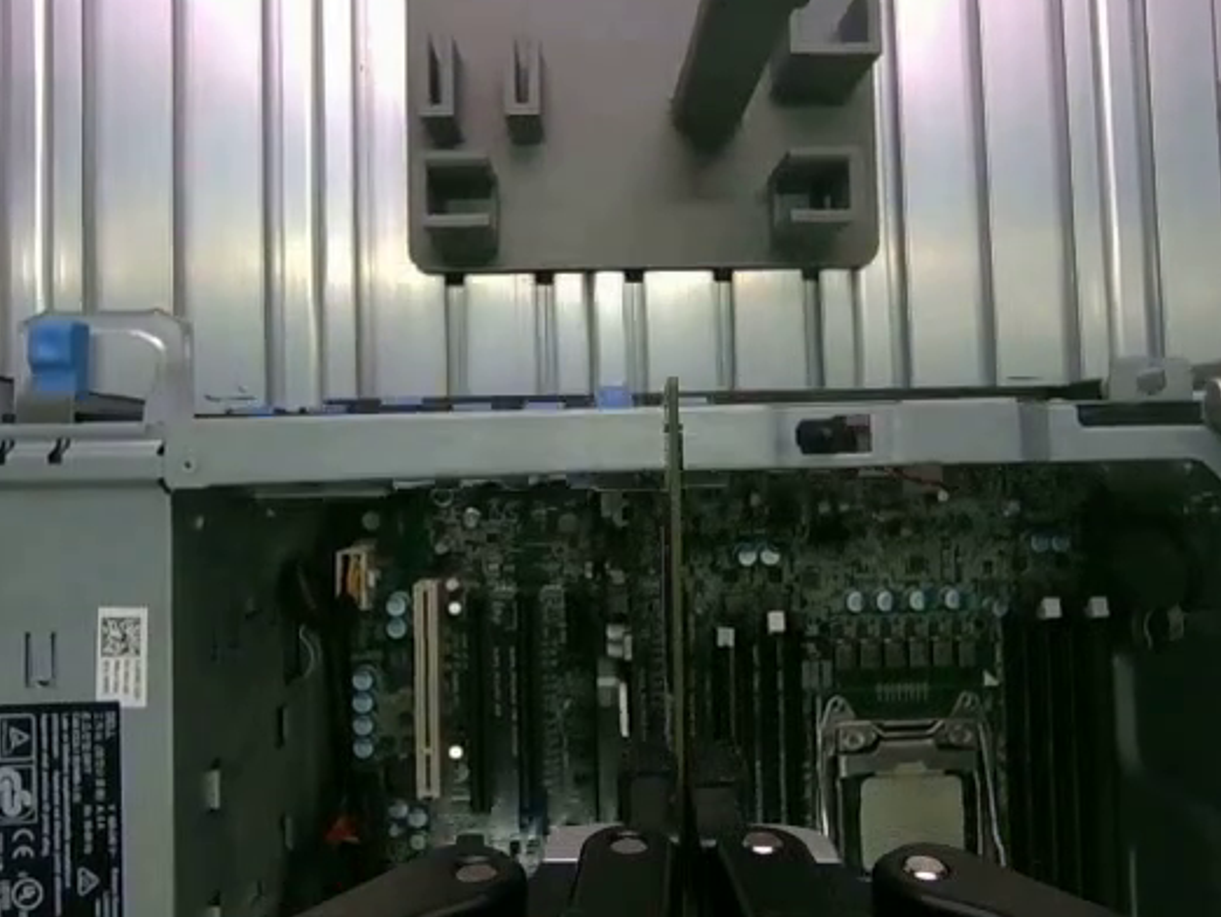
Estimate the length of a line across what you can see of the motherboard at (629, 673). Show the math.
Physical size ≈ 28.1 cm
Opposite edges: (346, 679), (1020, 665)
Apparent size = √((1020 − 346)² + (679 − 665)²) = 674 px
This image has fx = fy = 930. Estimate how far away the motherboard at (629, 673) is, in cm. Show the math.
Depth = focal length × physical size ÷ apparent size = 930 × 28.1 ÷ 674 = 38.8 cm
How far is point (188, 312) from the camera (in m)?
0.405
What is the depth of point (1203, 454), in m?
0.261
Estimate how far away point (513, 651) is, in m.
0.383
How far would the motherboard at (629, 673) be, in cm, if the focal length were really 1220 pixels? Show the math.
Depth = focal length × physical size ÷ apparent size = 1220 × 28.1 ÷ 674 = 50.9 cm
